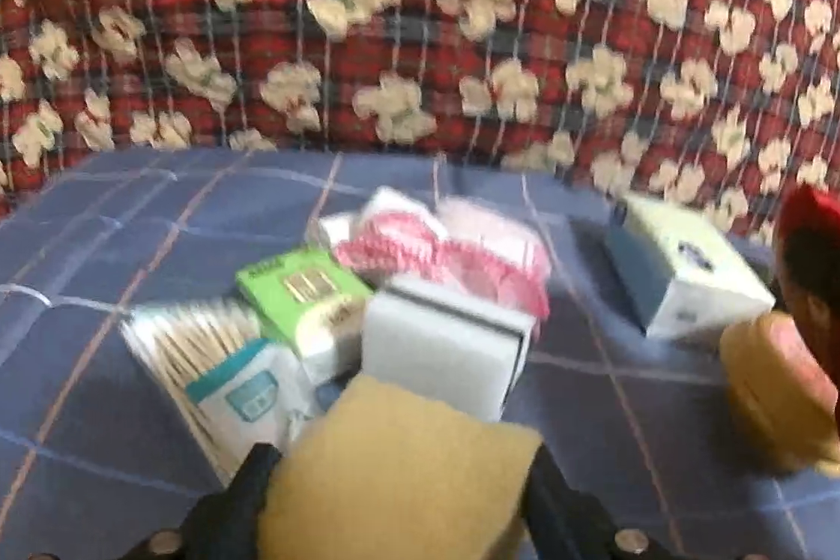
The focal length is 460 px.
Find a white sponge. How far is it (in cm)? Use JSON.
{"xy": [446, 348], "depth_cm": 15.3}
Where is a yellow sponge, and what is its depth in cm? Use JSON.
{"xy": [397, 520], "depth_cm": 9.7}
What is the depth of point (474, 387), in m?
0.16
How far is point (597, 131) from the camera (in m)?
0.41
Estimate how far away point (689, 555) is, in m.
0.15
